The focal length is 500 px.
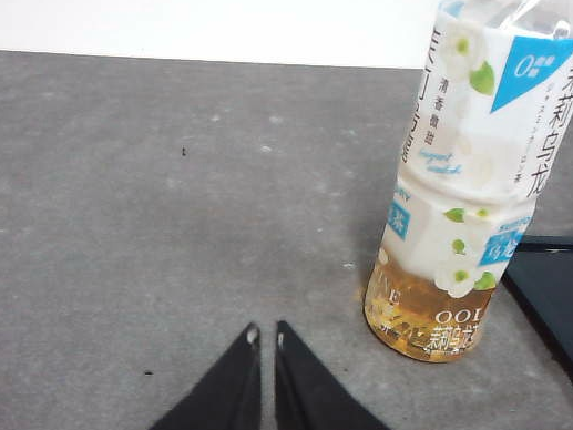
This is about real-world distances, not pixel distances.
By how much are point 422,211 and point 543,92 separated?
7.0cm

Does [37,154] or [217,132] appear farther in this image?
[217,132]

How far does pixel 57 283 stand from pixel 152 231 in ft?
0.244

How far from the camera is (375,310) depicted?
281 mm

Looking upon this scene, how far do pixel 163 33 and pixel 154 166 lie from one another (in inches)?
12.41

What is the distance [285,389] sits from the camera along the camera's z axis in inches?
3.65

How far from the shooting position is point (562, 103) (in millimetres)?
176

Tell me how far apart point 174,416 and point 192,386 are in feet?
0.584

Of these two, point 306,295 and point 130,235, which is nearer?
point 306,295

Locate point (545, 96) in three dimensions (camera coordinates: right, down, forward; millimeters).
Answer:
(88, -40, 175)

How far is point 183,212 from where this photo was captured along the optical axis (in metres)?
0.373

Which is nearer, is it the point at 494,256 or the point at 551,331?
the point at 494,256

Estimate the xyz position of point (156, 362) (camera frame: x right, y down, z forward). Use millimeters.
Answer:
(-67, 76, 257)

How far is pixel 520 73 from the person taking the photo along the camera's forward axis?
17.5cm

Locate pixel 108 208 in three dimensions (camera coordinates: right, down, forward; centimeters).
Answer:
(-13.2, -0.5, 36.8)

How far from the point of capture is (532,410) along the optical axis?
25.6 cm

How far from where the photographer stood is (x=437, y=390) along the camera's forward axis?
260 millimetres

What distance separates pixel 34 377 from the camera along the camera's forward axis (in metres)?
0.243

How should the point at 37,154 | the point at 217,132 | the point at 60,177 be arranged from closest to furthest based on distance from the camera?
the point at 60,177
the point at 37,154
the point at 217,132

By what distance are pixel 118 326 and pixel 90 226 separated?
101mm

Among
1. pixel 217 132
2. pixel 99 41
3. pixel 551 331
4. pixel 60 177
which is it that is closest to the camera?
pixel 551 331

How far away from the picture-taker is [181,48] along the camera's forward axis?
26.77 inches

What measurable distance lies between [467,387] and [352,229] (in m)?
0.143
